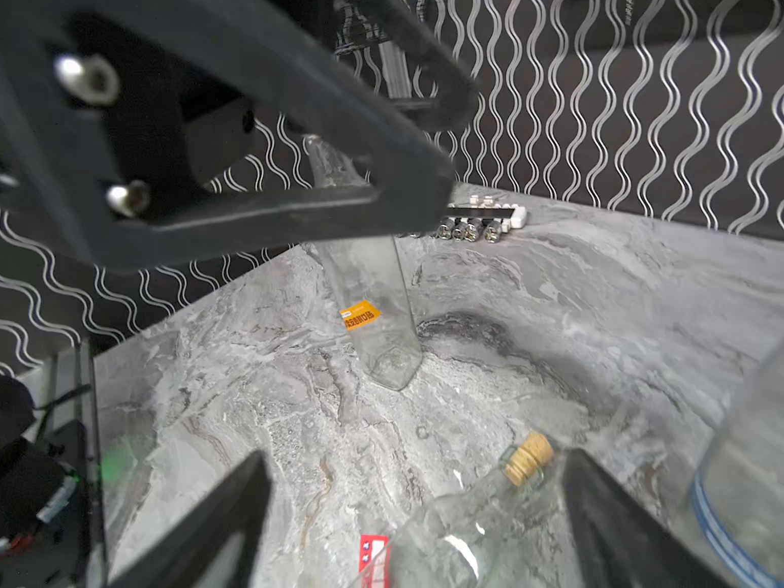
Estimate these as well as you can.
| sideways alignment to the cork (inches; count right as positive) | 3.2 |
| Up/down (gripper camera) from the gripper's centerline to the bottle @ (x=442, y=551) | down |
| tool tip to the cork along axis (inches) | 4.2 |
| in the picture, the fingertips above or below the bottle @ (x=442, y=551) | above |
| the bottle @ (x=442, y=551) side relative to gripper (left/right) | right |
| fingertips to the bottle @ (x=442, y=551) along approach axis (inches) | 2.9 |
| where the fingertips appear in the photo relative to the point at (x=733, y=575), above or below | above |
